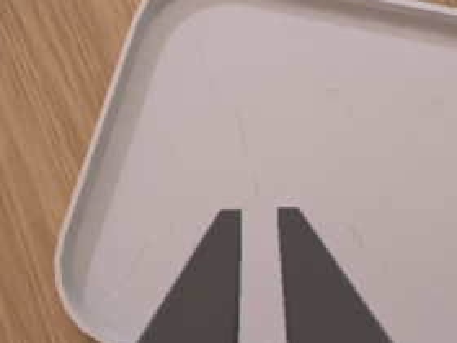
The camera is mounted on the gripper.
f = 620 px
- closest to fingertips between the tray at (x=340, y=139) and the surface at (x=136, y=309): tray
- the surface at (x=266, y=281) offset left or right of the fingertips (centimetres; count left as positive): -0.3
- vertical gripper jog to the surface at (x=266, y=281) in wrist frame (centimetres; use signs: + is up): -6.3
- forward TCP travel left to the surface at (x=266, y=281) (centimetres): 7.4
